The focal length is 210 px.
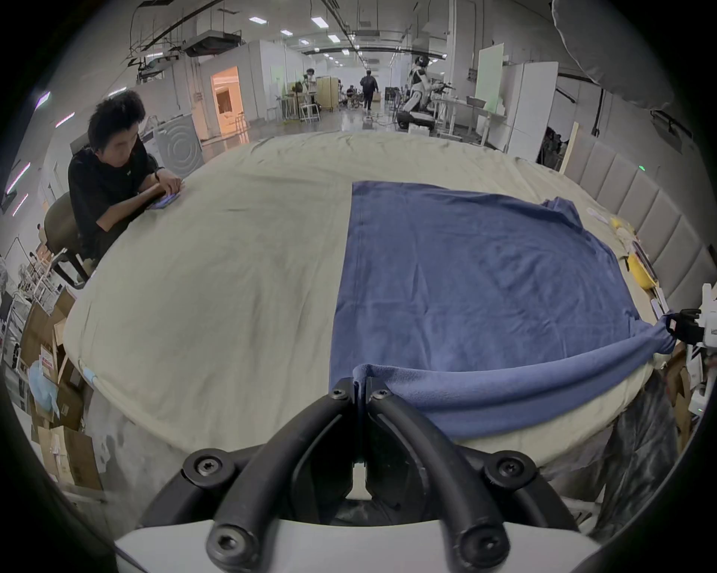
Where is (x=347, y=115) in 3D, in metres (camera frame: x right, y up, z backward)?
(-0.308, 4.523, -4.390)

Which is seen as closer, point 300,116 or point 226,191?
point 226,191

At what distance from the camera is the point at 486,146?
2835 millimetres

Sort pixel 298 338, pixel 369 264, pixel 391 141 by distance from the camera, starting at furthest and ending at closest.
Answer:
pixel 391 141
pixel 369 264
pixel 298 338

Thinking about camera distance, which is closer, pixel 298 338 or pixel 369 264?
pixel 298 338

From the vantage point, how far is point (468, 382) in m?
0.142

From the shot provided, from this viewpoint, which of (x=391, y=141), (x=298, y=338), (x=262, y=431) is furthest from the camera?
(x=391, y=141)

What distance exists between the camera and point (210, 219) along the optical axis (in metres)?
0.338

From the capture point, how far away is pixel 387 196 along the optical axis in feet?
1.180

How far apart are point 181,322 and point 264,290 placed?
0.388ft

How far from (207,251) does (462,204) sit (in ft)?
1.468

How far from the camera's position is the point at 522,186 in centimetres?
48.7

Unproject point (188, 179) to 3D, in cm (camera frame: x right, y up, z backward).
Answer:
(-64.1, 40.9, -56.3)

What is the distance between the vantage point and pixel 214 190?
0.436 m

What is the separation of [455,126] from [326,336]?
5.764 meters

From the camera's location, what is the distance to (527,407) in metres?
0.130

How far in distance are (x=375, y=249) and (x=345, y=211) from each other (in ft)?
0.342

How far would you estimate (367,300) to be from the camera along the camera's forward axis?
0.720 ft

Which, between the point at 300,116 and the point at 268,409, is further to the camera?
the point at 300,116

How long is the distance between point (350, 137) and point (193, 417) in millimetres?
938

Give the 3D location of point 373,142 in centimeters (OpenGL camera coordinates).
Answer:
(5.3, 53.2, -66.1)

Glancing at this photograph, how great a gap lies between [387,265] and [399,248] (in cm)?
3.7

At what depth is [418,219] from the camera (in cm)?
31.5
